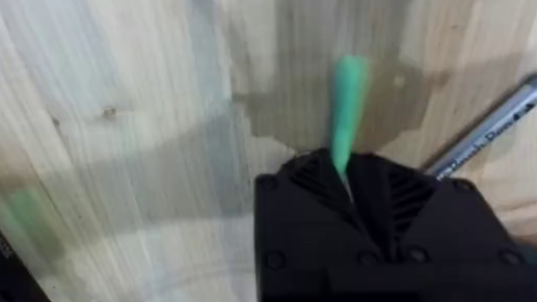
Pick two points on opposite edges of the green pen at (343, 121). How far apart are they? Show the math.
True size: about 1.5 cm
Opposite edges: (330, 120), (359, 124)
Apparent size = sqrt((359 - 330)^2 + (124 - 120)^2) = 29 px
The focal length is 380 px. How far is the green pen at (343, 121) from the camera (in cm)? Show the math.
Distance from the camera = focal length * true size / apparent size = 380 * 1.5 / 29 = 19.7 cm
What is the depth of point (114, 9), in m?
0.16
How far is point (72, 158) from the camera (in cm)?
19.8
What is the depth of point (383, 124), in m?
0.20
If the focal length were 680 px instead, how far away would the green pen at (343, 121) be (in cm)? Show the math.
Distance from the camera = focal length * true size / apparent size = 680 * 1.5 / 29 = 35.2 cm
